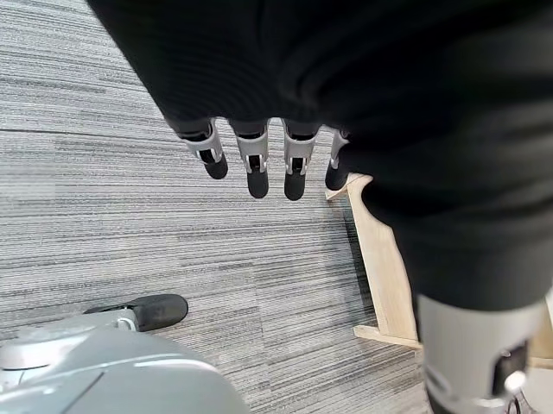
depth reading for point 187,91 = 7.7cm
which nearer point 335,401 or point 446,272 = point 446,272
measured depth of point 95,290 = 52.4cm
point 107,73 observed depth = 60.6cm
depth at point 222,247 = 62.6cm
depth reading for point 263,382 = 62.0cm
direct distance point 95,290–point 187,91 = 58.3cm
